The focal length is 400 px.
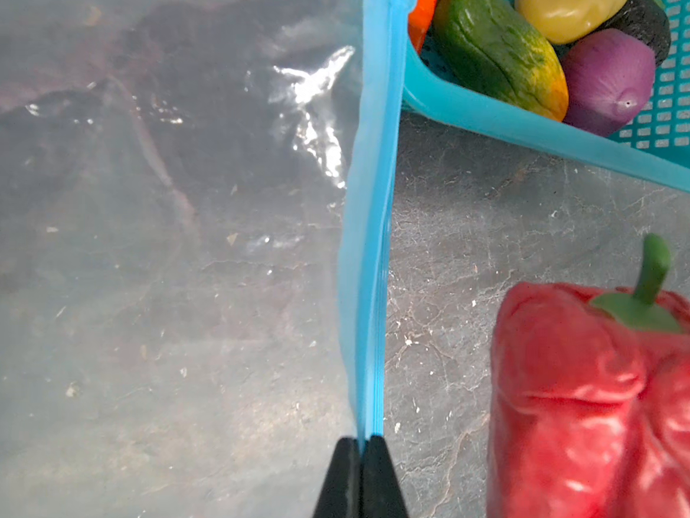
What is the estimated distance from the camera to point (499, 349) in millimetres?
105

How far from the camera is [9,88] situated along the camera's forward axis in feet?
0.543

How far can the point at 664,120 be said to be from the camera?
0.324m

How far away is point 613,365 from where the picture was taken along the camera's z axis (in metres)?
0.084

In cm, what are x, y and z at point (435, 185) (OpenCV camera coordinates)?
(6.4, -4.9, 27.4)

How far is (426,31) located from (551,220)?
188 mm

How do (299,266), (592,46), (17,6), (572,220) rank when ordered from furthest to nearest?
(572,220) → (592,46) → (299,266) → (17,6)

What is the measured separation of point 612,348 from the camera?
0.282ft

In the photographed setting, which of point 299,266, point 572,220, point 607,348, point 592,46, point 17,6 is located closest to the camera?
point 607,348

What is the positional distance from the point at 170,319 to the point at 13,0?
0.469 ft

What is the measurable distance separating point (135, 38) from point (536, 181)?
29.7cm

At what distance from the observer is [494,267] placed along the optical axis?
30.9 centimetres

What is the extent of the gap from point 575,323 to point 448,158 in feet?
0.666

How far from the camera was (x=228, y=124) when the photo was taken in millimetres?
206

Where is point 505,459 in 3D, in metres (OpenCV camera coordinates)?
(0.039, 0.044, 0.096)

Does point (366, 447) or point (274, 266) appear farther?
point (274, 266)

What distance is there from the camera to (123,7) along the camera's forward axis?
180 mm

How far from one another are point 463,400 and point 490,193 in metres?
0.149

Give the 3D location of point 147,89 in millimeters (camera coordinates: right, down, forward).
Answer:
(-94, -76, 188)

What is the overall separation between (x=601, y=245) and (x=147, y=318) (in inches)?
15.32

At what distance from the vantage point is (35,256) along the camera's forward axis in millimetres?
176

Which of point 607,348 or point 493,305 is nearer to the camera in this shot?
point 607,348

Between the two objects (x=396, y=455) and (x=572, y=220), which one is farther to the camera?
(x=572, y=220)
